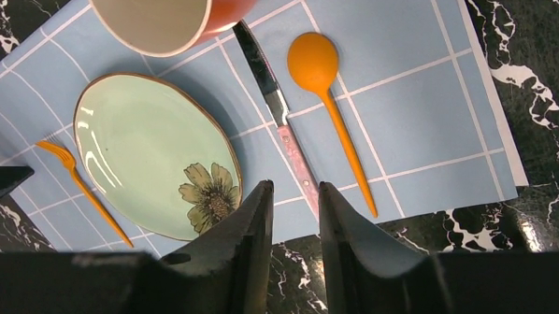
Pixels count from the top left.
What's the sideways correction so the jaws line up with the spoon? It's 1.3cm to the right.
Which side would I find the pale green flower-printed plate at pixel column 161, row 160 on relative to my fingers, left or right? Looks like left.
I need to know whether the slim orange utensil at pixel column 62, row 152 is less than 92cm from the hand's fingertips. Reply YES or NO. YES
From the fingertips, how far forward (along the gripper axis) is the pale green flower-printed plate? Close to 15.3cm.
